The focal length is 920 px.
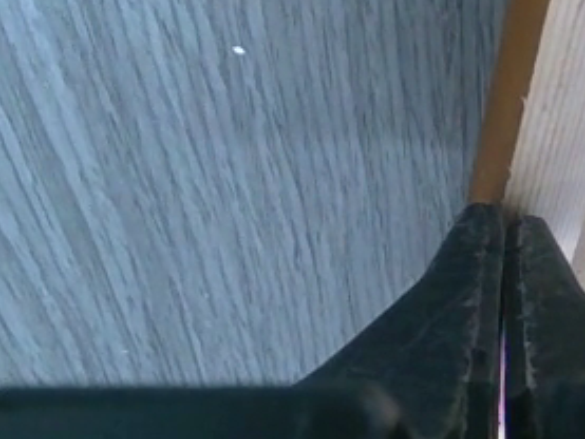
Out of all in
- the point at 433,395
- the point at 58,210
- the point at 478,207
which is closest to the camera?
the point at 433,395

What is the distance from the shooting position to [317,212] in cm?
17.0

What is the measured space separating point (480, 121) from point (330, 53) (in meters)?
0.03

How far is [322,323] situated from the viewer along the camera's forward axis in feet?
0.63

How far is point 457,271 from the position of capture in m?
0.11

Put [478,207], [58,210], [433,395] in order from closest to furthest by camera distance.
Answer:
[433,395] < [478,207] < [58,210]

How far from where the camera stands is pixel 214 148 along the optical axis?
0.16 metres

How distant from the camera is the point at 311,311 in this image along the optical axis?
0.19 m

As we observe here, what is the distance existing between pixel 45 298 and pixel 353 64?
0.247ft

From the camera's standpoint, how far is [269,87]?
0.15m

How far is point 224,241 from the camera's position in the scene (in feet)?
0.57

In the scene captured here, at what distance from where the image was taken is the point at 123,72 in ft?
0.49

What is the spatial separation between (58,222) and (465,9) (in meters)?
0.08

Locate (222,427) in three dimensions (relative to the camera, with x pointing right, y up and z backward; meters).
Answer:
(-0.002, -0.008, -0.036)

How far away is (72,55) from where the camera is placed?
0.485 ft

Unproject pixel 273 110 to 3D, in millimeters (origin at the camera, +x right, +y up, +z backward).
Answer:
(-3, 18, -154)

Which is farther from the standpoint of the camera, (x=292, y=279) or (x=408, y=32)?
(x=292, y=279)

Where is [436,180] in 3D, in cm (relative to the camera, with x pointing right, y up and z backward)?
(2.6, 0.7, -16.5)

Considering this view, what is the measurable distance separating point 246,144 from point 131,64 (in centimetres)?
2.3

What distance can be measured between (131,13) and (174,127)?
2.2cm

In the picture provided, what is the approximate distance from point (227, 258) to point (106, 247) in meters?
0.02

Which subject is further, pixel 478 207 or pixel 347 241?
pixel 347 241
